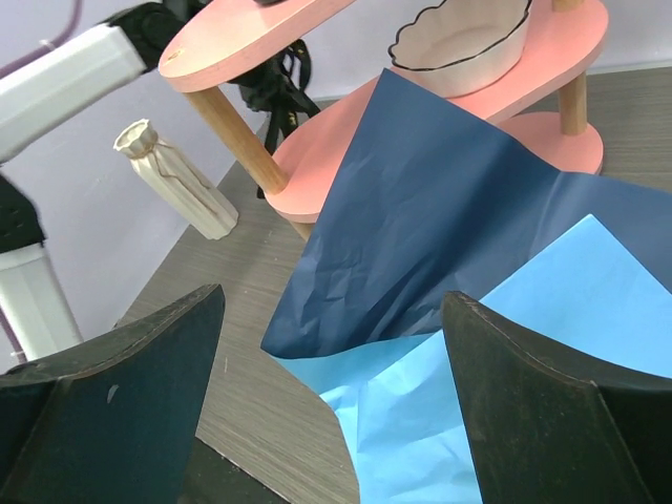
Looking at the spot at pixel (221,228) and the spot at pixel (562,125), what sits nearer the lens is the spot at pixel (562,125).
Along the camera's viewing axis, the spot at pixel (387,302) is 17 in out.
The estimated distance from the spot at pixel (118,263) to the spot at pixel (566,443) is 36 in.
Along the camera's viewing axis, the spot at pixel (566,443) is 3 in out.
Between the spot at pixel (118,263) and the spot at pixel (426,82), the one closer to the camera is the spot at pixel (426,82).
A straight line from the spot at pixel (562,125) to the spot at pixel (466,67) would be 9 in long.
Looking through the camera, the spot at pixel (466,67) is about 15 in away.
